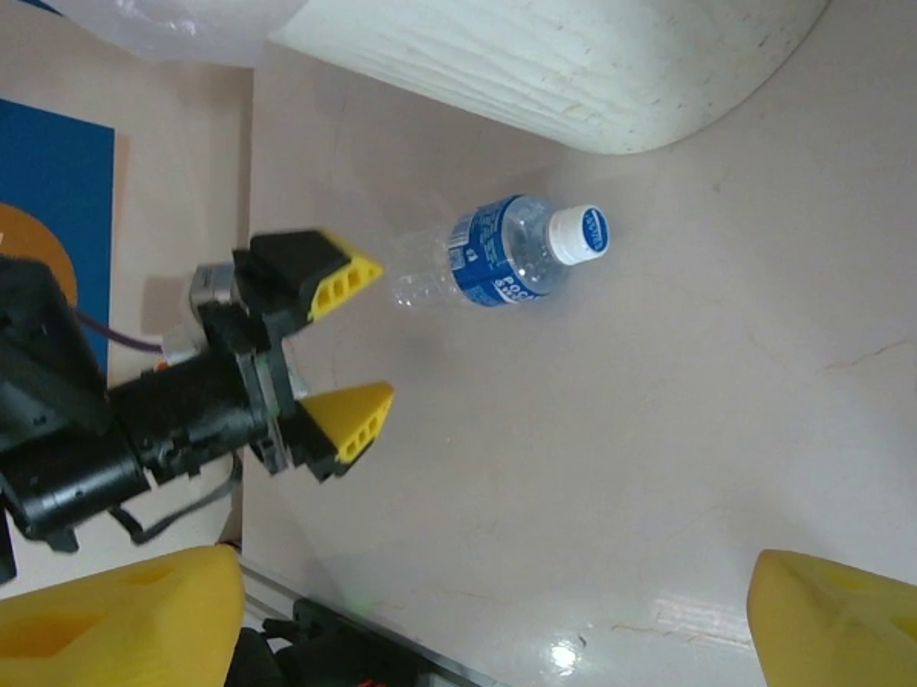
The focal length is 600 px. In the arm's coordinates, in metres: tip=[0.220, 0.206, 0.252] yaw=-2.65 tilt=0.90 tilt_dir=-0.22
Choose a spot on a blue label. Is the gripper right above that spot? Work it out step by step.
Blue label: pixel (485, 275)
Going straight down, the gripper lands at: (867, 467)
Error right in the image ≈ -0.181 m
Error up in the image ≈ 0.103 m
Image right, in the arm's axes = (cos(yaw), sin(yaw)) = (cos(-2.65), sin(-2.65)) = (-0.882, -0.472)
Image up, in the arm's axes = (-sin(yaw), cos(yaw)) = (0.472, -0.882)
Move = error right * image right + error up * image up = -0.181 * (-0.882, -0.472) + 0.103 * (0.472, -0.882) = (0.208, -0.005) m
Goal = tip + move = (0.220, 0.206) + (0.208, -0.005) = (0.428, 0.201) m
Distance to move = sqrt(0.208^2 + (-0.005)^2) = 0.208 m
Lined up (within 0.02 m)? 0.208 >= 0.02, so no
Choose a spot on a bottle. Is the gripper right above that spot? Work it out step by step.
Bottle: pixel (509, 252)
Going straight down, the gripper lands at: (867, 467)
Error right in the image ≈ -0.161 m
Error up in the image ≈ 0.113 m
Image right, in the arm's axes = (cos(yaw), sin(yaw)) = (cos(-2.65), sin(-2.65)) = (-0.882, -0.472)
Image up, in the arm's axes = (-sin(yaw), cos(yaw)) = (0.472, -0.882)
Move = error right * image right + error up * image up = -0.161 * (-0.882, -0.472) + 0.113 * (0.472, -0.882) = (0.195, -0.024) m
Goal = tip + move = (0.220, 0.206) + (0.195, -0.024) = (0.415, 0.182) m
Distance to move = sqrt(0.195^2 + (-0.024)^2) = 0.196 m
Lined up (within 0.02 m)? 0.196 >= 0.02, so no
